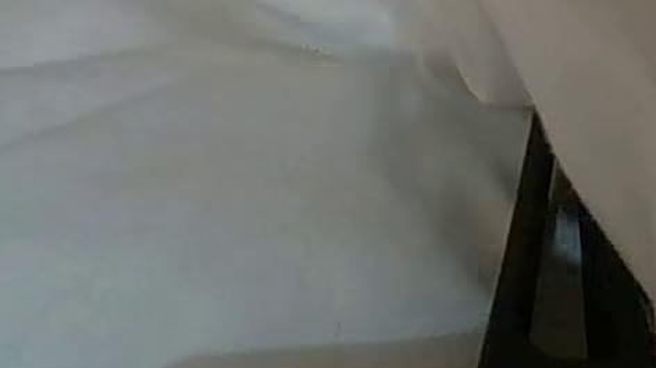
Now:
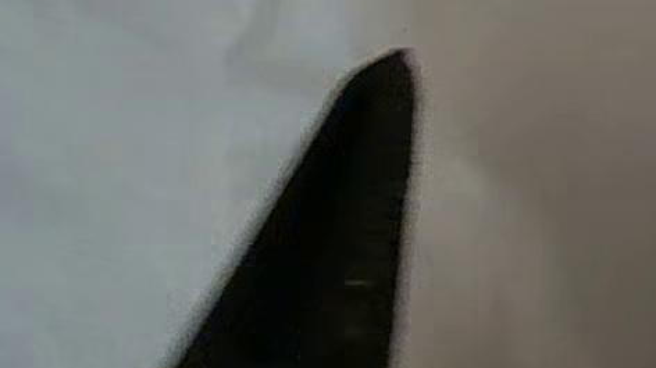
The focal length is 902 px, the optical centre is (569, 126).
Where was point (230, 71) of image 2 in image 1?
out of view
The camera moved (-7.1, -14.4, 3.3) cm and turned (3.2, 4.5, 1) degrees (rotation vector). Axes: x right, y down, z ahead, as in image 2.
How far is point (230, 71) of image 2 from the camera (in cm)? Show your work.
Match in image 1: out of view, so can't triangulate
Depth ~ 19.4 cm
